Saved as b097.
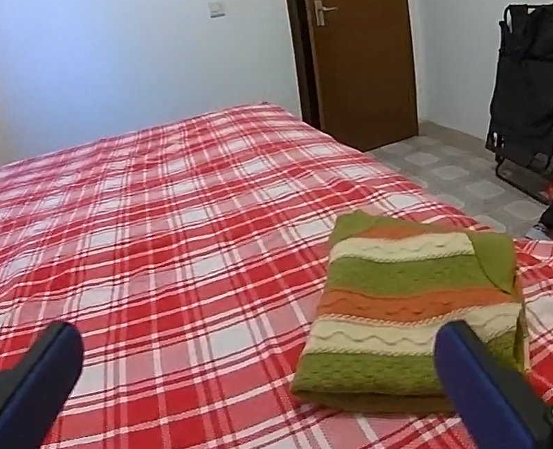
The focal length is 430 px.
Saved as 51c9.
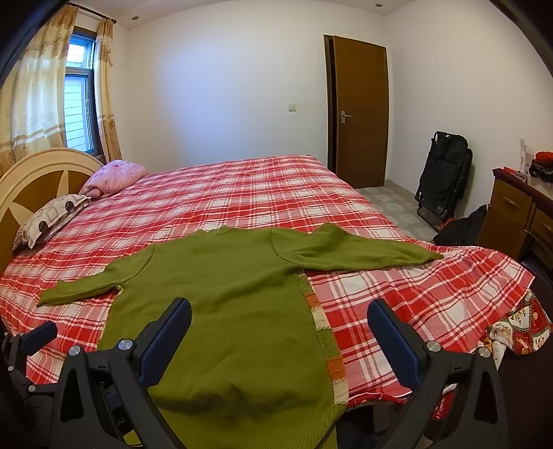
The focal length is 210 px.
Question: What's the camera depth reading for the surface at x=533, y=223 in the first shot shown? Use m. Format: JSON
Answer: {"estimate_m": 1.62}

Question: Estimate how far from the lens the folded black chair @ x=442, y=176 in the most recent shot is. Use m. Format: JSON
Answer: {"estimate_m": 1.44}

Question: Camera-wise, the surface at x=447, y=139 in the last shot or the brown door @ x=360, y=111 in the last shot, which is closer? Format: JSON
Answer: {"estimate": "surface at x=447, y=139 in the last shot"}

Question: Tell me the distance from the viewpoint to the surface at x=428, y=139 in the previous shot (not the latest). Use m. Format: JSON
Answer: {"estimate_m": 2.77}

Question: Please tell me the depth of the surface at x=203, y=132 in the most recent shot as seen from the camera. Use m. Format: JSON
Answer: {"estimate_m": 2.09}

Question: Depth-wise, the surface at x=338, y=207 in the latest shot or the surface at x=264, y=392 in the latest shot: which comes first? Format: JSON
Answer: {"estimate": "surface at x=264, y=392 in the latest shot"}

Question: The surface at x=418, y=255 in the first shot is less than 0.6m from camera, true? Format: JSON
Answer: {"estimate": true}

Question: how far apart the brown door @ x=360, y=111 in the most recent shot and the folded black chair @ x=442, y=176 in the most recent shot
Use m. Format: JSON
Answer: {"estimate_m": 1.28}

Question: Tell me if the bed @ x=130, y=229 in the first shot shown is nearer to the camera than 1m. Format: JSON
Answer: {"estimate": true}

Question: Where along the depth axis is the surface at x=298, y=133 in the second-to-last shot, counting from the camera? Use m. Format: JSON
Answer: {"estimate_m": 1.10}

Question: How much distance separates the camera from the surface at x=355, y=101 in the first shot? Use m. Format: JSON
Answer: {"estimate_m": 2.58}

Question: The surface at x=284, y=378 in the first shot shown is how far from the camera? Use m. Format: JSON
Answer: {"estimate_m": 0.38}

